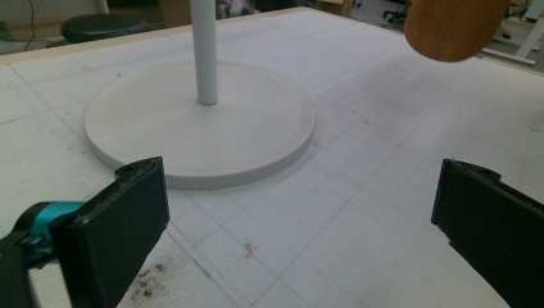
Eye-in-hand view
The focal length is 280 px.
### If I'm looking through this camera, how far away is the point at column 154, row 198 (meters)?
Maybe 0.087 m.

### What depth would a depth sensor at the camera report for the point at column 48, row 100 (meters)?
Roughly 0.266 m from the viewpoint.

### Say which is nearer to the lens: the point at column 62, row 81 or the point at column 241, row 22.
Going with the point at column 62, row 81.

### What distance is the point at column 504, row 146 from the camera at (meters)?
About 0.282 m from the camera.

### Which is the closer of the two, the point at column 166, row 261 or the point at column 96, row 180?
The point at column 166, row 261 is the nearer one.

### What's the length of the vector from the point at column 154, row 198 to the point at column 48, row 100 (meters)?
Around 0.262 m, point to point.

